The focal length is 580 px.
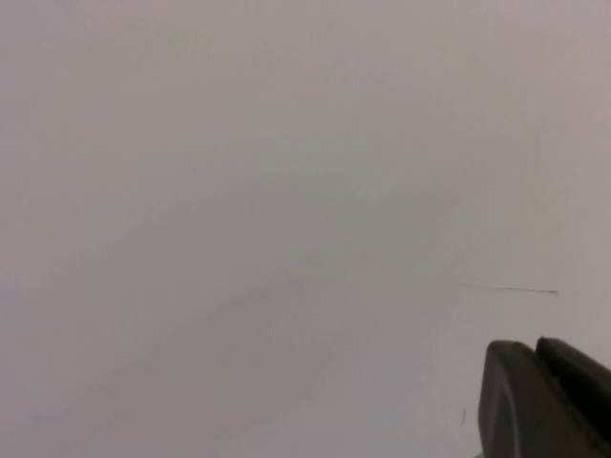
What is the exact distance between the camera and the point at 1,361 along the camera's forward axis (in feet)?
1.193

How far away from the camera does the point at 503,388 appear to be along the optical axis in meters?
0.101

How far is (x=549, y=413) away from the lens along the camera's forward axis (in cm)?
8.5

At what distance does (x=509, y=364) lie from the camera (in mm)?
102
